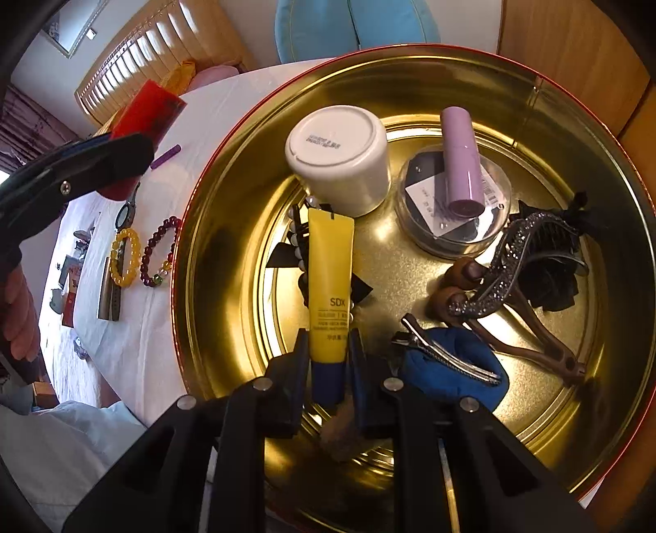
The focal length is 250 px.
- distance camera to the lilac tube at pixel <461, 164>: 119 mm
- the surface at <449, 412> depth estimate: 65 mm
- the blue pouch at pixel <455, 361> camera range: 94 mm
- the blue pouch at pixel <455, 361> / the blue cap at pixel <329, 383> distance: 59 mm
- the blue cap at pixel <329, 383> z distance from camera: 111 mm
